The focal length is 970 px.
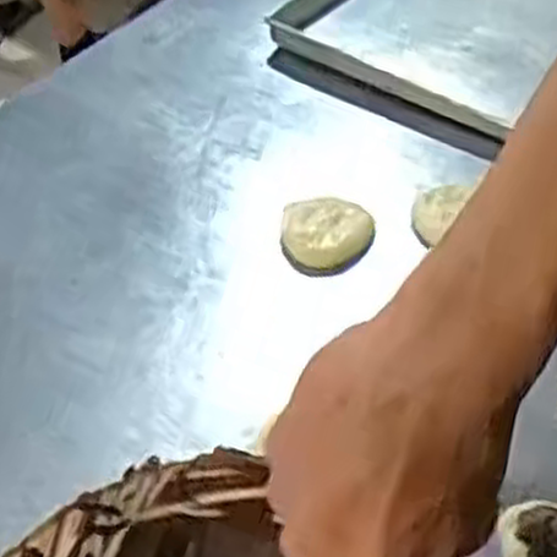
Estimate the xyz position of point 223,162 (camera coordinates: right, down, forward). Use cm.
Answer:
(-4.9, -10.3, 85.9)

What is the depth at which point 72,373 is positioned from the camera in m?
0.713

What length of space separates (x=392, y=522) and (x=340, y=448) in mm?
30

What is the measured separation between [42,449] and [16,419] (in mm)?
33

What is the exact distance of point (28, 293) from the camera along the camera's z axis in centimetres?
76.9

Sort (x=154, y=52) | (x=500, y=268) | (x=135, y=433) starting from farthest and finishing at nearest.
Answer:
(x=154, y=52), (x=135, y=433), (x=500, y=268)

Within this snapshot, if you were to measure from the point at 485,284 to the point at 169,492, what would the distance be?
20.3 cm

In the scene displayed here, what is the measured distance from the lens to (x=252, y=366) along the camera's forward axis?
2.299ft

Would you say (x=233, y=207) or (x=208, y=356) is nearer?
(x=208, y=356)

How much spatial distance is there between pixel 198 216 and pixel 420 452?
1.664ft

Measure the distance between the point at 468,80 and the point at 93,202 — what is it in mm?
375

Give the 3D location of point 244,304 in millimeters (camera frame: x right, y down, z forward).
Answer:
(-26, 19, 741)

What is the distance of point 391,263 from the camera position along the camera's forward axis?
0.747 m

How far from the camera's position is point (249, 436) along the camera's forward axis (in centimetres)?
66.8

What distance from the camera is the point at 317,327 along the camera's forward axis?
71.5cm

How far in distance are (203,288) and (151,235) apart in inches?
3.07

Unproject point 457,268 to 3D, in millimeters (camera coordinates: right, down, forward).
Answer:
(62, -3, 333)

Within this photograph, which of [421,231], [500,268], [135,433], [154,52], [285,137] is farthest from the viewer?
[154,52]

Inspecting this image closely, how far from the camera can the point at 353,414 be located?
342 mm

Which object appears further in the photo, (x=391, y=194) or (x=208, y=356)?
(x=391, y=194)

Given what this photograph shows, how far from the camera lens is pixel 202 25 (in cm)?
101.5

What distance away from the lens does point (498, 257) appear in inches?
12.89

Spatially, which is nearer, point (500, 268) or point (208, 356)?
point (500, 268)
